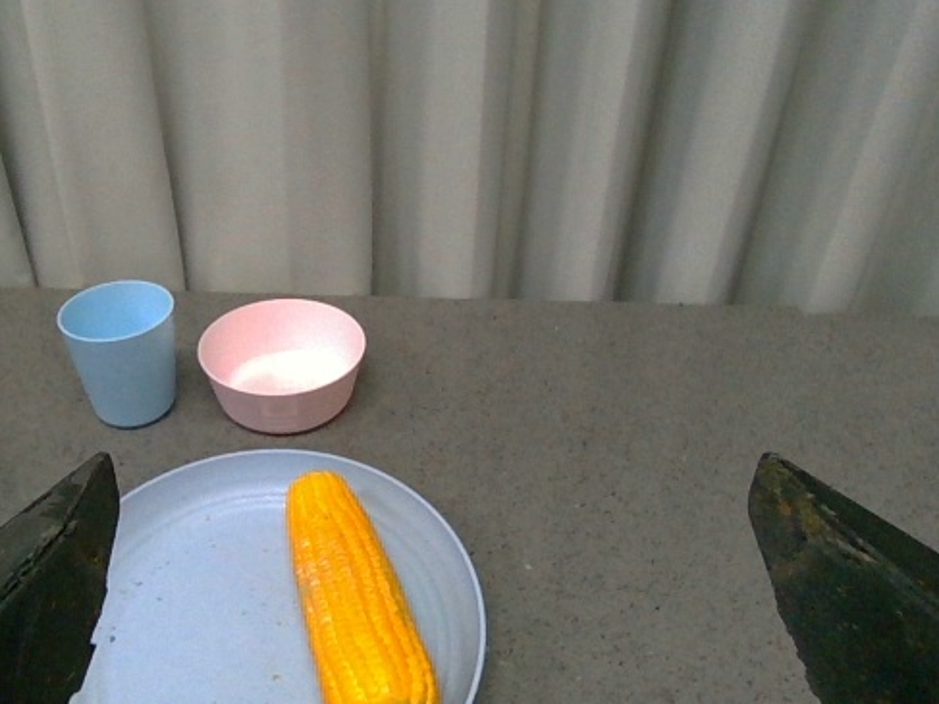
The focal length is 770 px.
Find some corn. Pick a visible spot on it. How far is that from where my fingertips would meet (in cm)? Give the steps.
Where the fingertips would meet: pixel (416, 473), depth ≈ 10.0 cm
Corn: pixel (359, 610), depth ≈ 35.3 cm
Ahead = object depth - fingertip depth = 35.3 - 10.0 = 25.3 cm
Right of the fingertips ≈ -0.6 cm
Down from the fingertips ≈ 12.0 cm
Total distance = sqrt(ahead^2 + right^2 + down^2) = sqrt(25.3^2 + (-0.6)^2 + 12.0^2) = 28.0 cm
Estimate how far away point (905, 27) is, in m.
0.554
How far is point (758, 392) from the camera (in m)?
0.570
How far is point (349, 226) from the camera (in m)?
0.675
